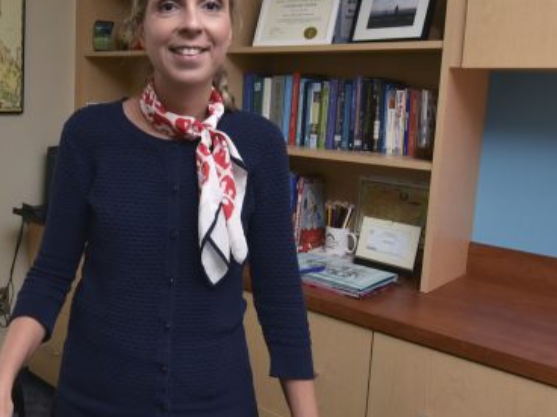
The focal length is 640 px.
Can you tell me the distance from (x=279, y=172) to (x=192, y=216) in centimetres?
18

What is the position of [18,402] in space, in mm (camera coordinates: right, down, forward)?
(-892, 674, 2111)

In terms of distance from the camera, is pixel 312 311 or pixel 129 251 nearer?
pixel 129 251

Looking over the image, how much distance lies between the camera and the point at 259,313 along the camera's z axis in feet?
3.98

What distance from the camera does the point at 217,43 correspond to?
41.9 inches

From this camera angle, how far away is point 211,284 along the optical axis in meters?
1.11

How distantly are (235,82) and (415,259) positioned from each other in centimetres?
84

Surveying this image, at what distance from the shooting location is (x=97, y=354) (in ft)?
3.56

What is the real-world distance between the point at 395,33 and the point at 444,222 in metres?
0.60

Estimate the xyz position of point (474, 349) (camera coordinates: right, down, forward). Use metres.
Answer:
(0.43, 0.33, 1.76)

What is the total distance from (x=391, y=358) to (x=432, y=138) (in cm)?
69

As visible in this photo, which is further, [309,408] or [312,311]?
[312,311]

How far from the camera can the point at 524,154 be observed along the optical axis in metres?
2.24

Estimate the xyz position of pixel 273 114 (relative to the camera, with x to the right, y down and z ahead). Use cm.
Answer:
(-4, -34, 237)

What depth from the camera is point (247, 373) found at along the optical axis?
1205mm

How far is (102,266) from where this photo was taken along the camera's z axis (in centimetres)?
109

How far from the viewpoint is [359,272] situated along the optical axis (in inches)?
85.5

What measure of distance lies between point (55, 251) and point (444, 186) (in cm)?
130

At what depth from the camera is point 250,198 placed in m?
1.14

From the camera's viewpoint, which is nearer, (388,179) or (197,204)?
(197,204)

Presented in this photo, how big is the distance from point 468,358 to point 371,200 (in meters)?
0.72
